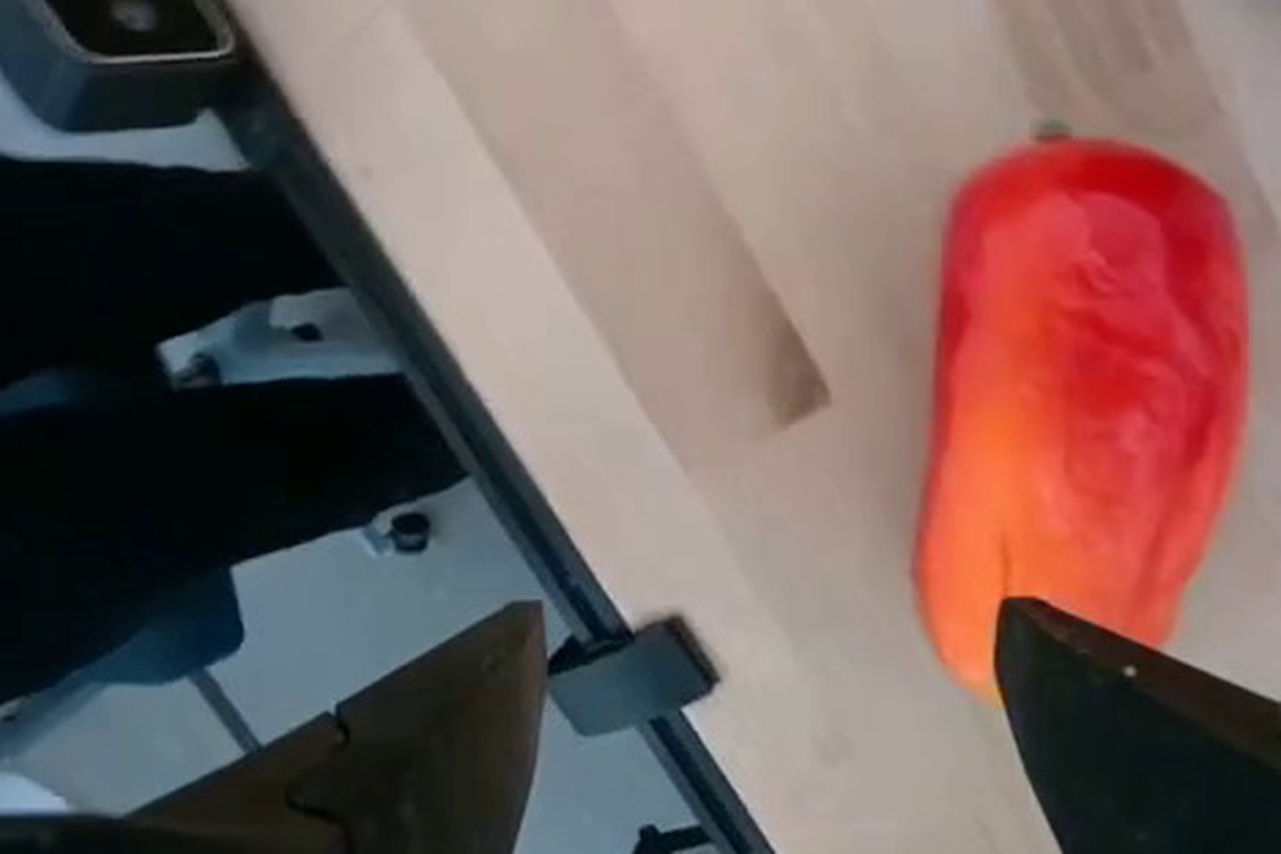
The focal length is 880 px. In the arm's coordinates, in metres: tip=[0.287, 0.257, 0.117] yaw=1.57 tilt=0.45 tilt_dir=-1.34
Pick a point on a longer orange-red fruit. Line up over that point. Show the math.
Longer orange-red fruit: at (1096, 343)
Going straight down, the gripper lands at: (938, 371)
Offset right in the picture ~ 0.031 m
Offset up in the picture ~ 0.023 m
Picture right, in the arm's axes = (cos(yaw), sin(yaw)) = (cos(1.57), sin(1.57)) = (0.001, 1.000)
Picture up, in the arm's axes = (-sin(yaw), cos(yaw)) = (-1.000, 0.001)
Move = offset right * picture right + offset up * picture up = 0.031 * (0.001, 1.000) + 0.023 * (-1.000, 0.001) = (-0.023, 0.031) m
New position = tip + move = (0.287, 0.257) + (-0.023, 0.031) = (0.264, 0.288) m
Length of the move = sqrt((-0.023)**2 + 0.031**2) = 0.039 m
Lined up before moving (within 0.02 m)? 0.039 >= 0.02, so no
